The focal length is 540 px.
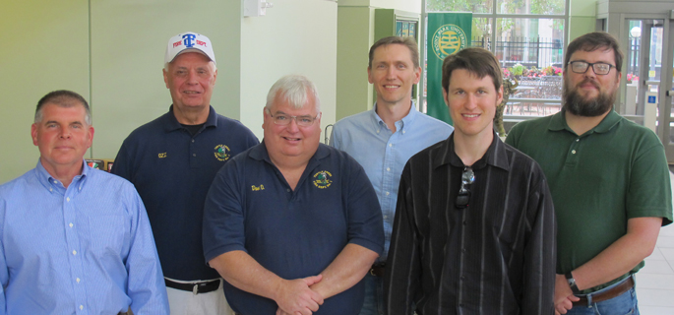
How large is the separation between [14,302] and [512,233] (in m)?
1.79

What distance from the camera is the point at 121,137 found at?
147 inches

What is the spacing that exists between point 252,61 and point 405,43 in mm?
1712

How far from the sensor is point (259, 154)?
2.17 metres

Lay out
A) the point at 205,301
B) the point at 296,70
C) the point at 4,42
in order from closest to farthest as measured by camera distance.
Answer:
the point at 205,301 → the point at 4,42 → the point at 296,70

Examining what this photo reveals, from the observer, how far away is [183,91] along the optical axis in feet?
7.94

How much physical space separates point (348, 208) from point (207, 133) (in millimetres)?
764

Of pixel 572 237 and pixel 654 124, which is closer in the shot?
pixel 572 237

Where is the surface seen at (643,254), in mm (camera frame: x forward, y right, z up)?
(2086, 1183, -373)

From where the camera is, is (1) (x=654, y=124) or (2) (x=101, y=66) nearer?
(2) (x=101, y=66)

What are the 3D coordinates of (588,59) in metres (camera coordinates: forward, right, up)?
(2.21, 1.03, 0.40)

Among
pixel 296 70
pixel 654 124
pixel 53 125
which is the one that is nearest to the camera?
pixel 53 125

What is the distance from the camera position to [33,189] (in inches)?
77.7

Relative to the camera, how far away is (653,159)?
2.12 metres

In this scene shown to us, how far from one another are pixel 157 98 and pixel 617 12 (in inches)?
385

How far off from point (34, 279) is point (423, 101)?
11.4 m

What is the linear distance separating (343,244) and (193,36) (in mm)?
1171

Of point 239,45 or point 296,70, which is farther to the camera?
point 296,70

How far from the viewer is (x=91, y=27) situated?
3.57 metres

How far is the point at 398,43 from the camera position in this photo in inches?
100

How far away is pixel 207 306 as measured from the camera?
2.49 m

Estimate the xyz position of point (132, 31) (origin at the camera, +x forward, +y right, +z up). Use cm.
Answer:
(366, -138, 85)

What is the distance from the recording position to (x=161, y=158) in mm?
2408
